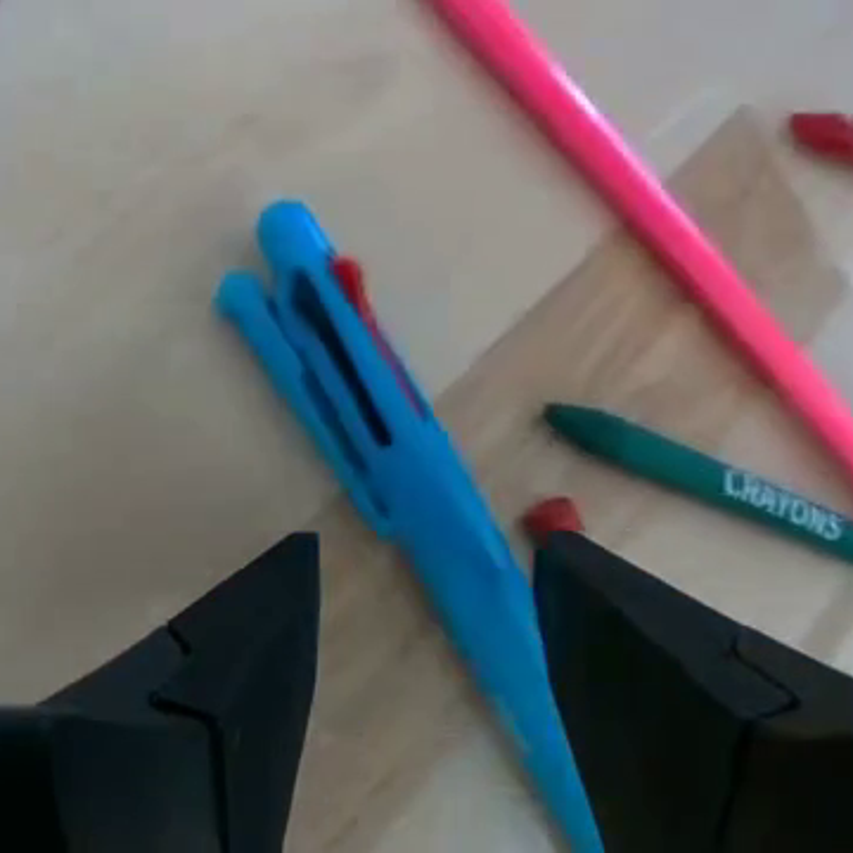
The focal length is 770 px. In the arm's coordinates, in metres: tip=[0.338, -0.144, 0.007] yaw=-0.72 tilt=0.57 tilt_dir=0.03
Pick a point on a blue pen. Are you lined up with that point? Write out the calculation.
Blue pen: at (394, 439)
Where the gripper would land: (420, 564)
Error right in the picture ≈ -0.005 m
Error up in the picture ≈ 0.018 m
Picture right, in the arm's axes = (cos(yaw), sin(yaw)) = (cos(-0.72), sin(-0.72)) = (0.752, -0.659)
Picture up, in the arm's axes = (-sin(yaw), cos(yaw)) = (0.659, 0.752)
Move = error right * picture right + error up * picture up = -0.005 * (0.752, -0.659) + 0.018 * (0.659, 0.752) = (0.008, 0.017) m
New position = tip + move = (0.338, -0.144) + (0.008, 0.017) = (0.346, -0.127) m
Length of the move = sqrt(0.008^2 + 0.017^2) = 0.019 m
Lined up (within 0.02 m)? 0.019 < 0.02, so yes
